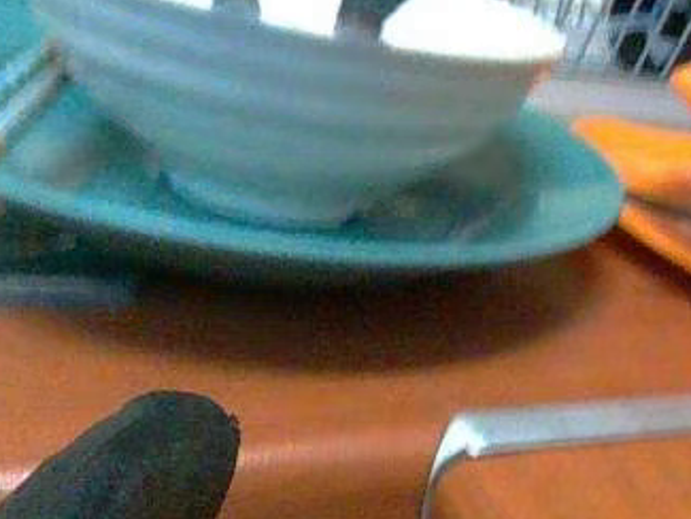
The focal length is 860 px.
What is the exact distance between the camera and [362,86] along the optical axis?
201 millimetres

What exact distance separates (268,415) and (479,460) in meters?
0.047

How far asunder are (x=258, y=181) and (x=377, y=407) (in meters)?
0.073

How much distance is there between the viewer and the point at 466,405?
0.653 ft

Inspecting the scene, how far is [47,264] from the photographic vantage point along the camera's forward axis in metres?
0.230

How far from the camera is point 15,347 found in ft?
0.662

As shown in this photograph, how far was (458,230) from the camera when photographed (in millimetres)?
261

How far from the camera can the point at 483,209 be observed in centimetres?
27.5

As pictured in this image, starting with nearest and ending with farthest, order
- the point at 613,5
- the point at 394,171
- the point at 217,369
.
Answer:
the point at 217,369
the point at 394,171
the point at 613,5

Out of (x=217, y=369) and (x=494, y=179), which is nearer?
(x=217, y=369)

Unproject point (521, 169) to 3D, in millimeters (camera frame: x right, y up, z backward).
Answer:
(61, 31, -294)

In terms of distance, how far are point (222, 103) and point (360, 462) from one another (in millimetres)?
91

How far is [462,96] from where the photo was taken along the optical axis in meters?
0.215

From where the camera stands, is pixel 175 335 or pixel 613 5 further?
pixel 613 5

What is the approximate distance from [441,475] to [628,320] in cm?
9.6

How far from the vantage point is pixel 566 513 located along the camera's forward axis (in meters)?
0.170

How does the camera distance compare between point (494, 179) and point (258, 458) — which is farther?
point (494, 179)

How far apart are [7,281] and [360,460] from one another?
0.099m

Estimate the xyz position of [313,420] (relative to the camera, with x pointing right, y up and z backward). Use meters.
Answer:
(-0.007, -0.035, -0.188)

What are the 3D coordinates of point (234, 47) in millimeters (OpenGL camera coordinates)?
(-23, 46, -197)

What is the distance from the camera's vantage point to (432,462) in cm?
18.9

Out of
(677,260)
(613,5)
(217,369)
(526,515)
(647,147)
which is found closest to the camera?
(526,515)

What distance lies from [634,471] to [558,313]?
72 mm
